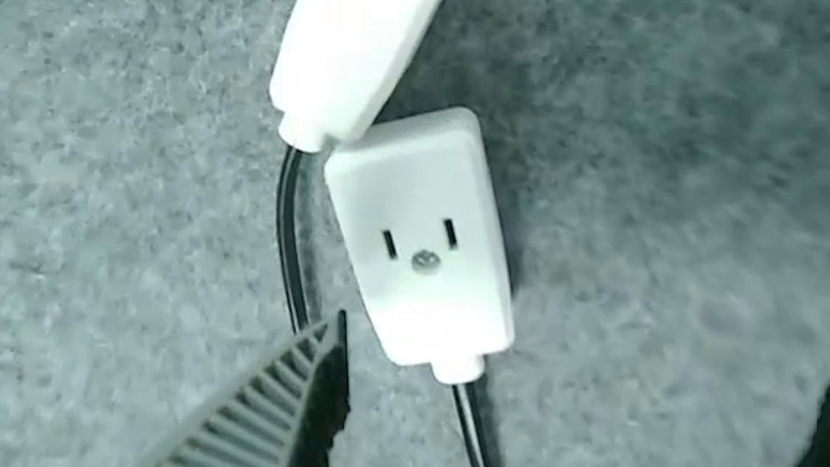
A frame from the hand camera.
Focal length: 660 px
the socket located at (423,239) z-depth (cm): 13
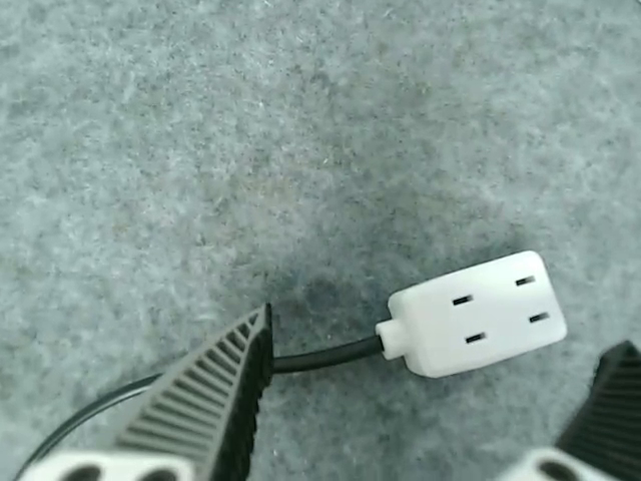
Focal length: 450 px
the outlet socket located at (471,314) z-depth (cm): 14
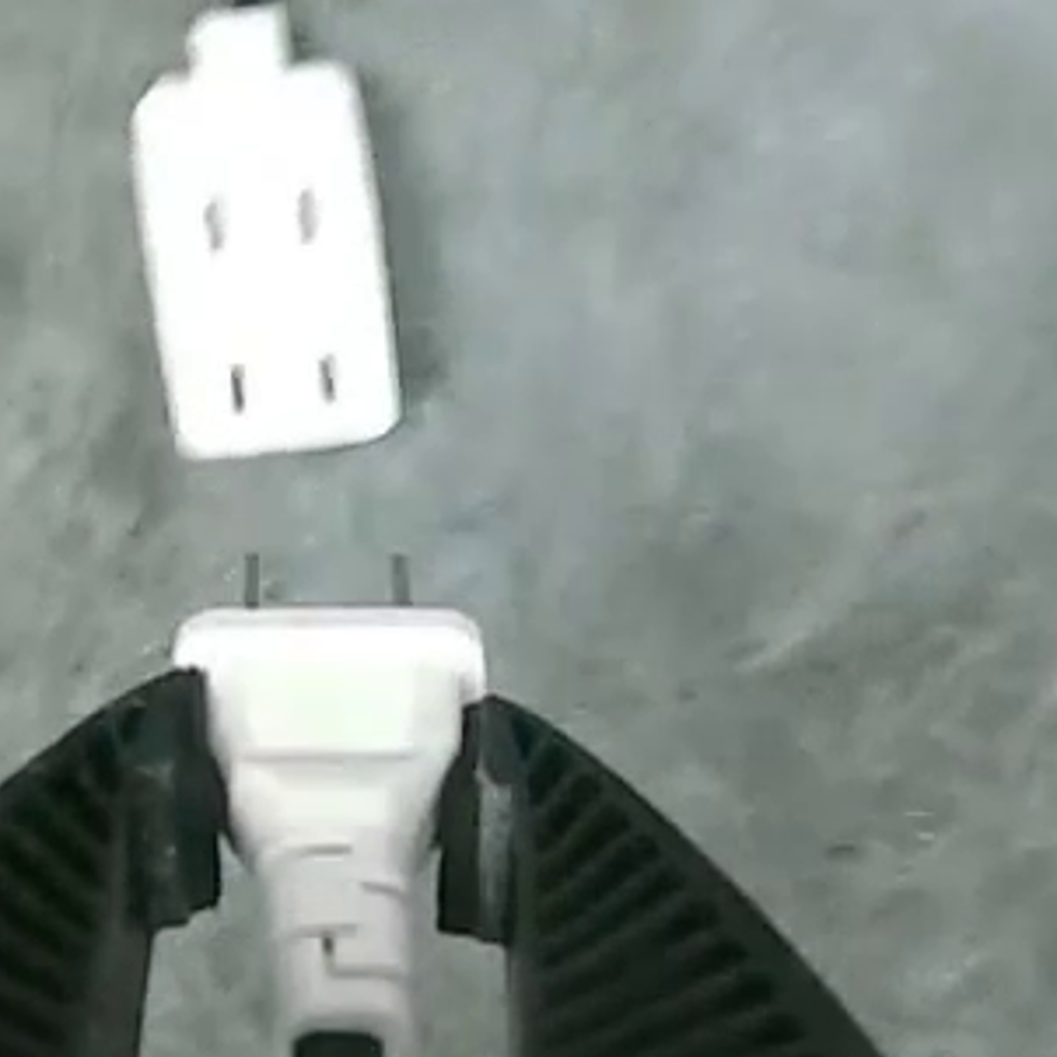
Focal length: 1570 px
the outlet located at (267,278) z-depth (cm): 20
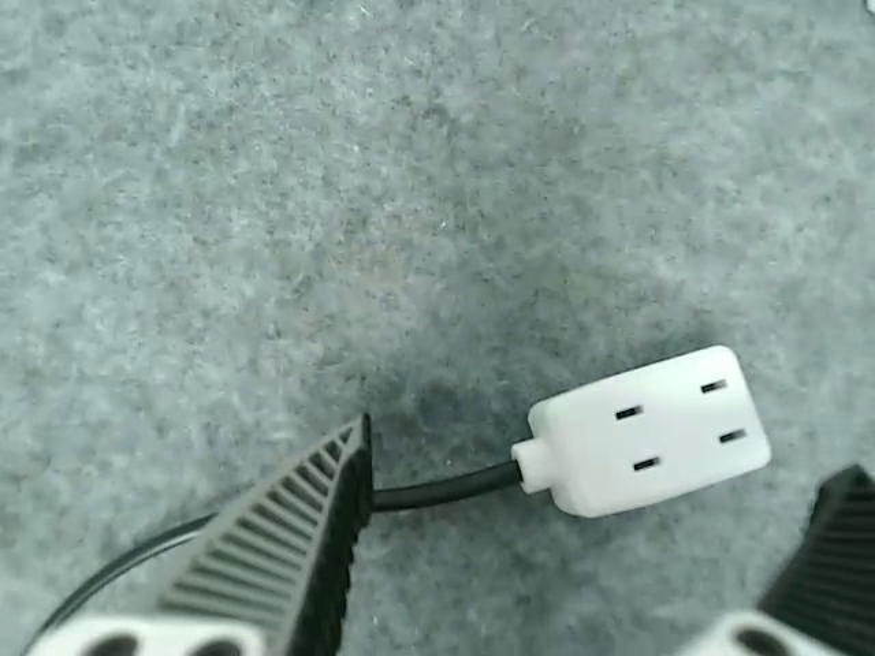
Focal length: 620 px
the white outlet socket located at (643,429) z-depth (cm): 14
